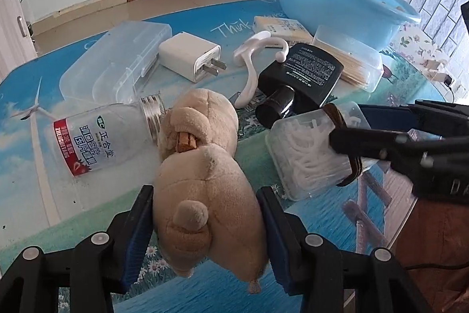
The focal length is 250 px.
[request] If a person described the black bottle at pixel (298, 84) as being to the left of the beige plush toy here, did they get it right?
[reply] no
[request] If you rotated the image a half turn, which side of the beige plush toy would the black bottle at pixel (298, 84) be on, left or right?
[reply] left
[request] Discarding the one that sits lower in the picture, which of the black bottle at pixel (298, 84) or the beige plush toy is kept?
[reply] the black bottle
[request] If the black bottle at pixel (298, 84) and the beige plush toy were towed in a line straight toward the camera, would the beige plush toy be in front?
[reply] yes
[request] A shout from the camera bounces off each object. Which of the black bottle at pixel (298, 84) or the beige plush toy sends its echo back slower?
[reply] the black bottle
